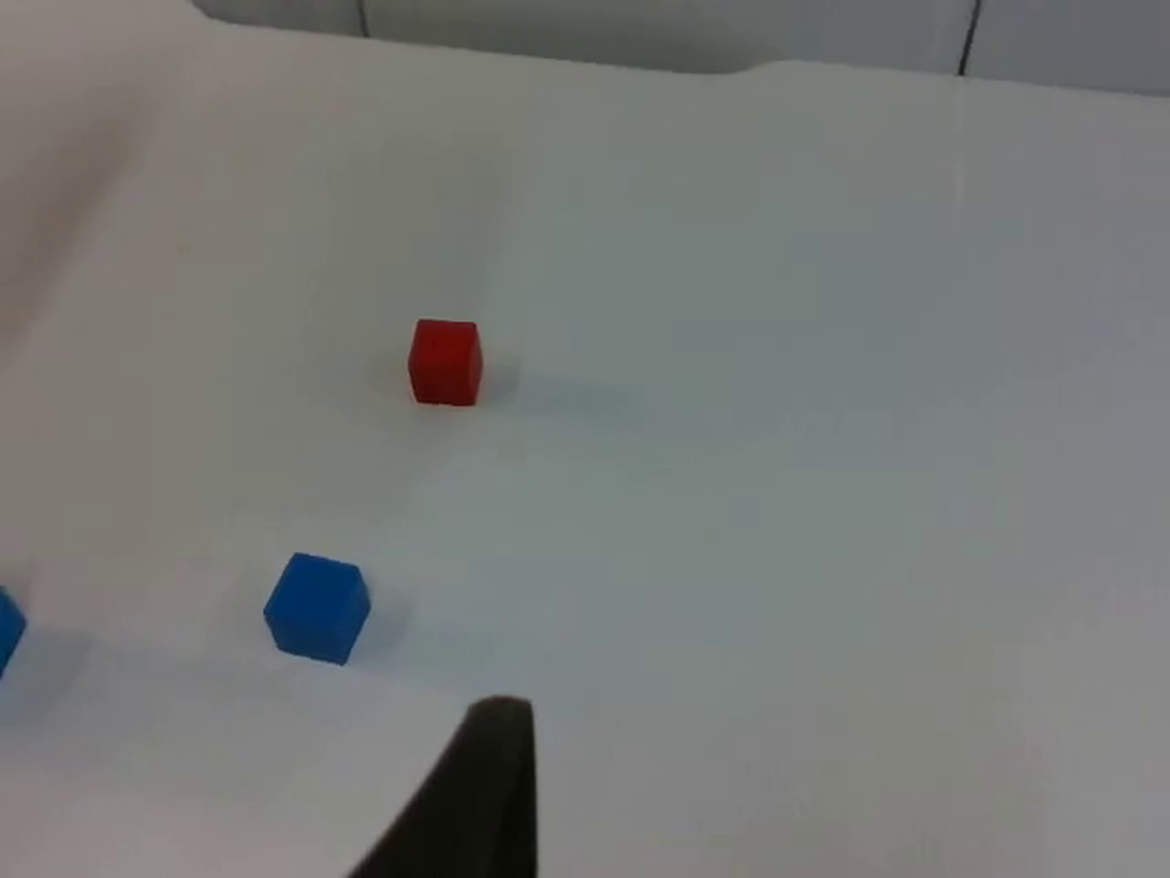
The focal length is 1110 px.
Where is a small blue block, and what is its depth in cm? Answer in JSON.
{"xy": [319, 604], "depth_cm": 42.9}
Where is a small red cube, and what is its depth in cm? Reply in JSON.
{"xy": [445, 352], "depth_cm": 52.2}
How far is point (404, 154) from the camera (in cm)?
67.2
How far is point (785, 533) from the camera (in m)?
0.49
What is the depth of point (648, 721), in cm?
42.9
